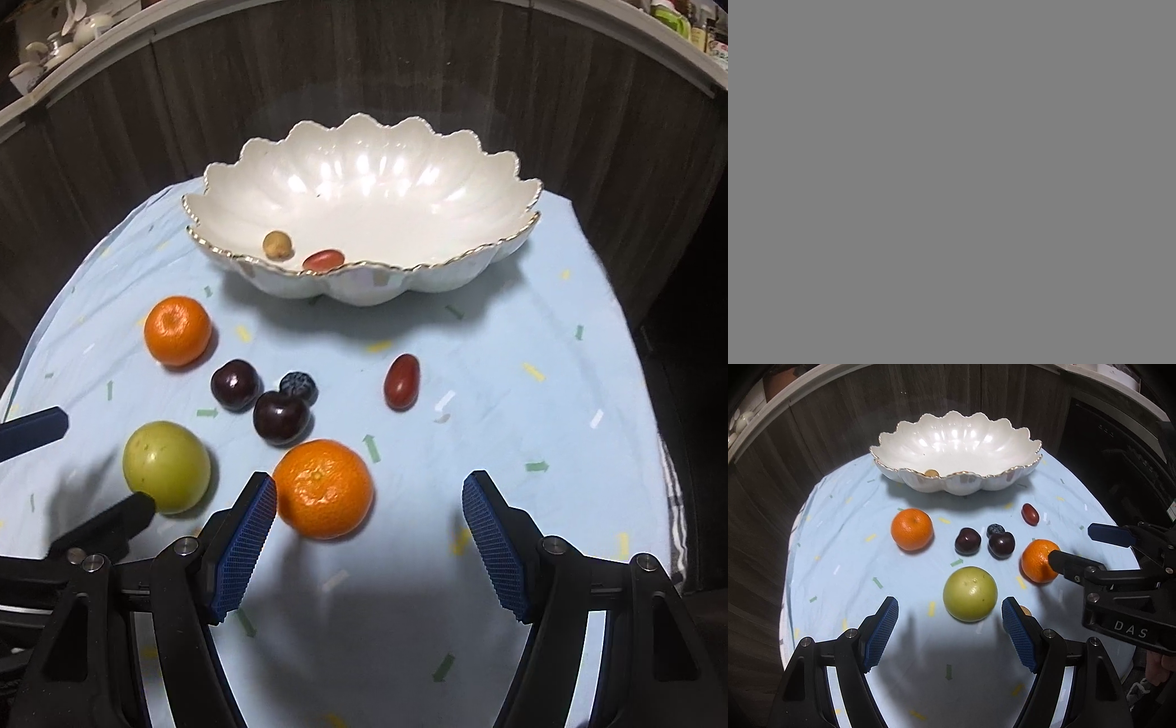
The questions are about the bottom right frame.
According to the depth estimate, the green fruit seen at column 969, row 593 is 13 cm from the camera.
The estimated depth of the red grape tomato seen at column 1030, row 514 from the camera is 20 cm.
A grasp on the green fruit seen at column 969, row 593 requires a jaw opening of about 5 cm.
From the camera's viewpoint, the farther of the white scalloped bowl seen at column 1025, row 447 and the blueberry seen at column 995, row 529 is the white scalloped bowl.
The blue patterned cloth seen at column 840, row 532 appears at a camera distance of 22 cm.
